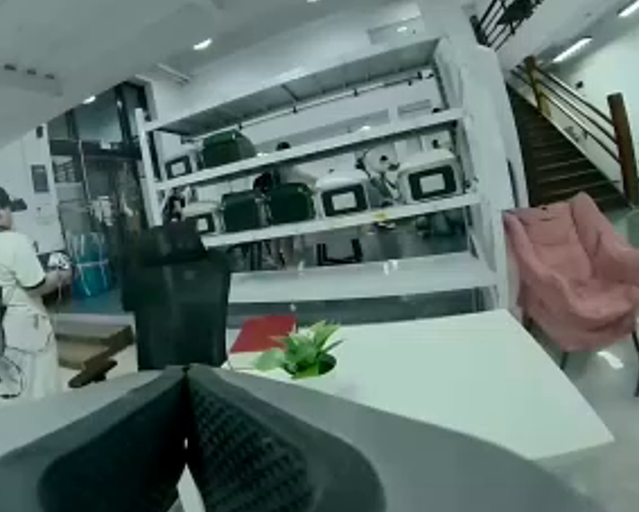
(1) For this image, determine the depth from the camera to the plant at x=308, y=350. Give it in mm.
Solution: approximately 691 millimetres
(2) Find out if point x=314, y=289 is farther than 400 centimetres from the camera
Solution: nope
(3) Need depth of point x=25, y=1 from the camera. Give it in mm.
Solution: approximately 1238 millimetres
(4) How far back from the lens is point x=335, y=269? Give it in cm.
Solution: approximately 247.6 centimetres
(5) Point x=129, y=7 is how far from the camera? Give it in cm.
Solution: approximately 183.7 centimetres
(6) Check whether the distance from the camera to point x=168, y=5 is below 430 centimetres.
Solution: yep
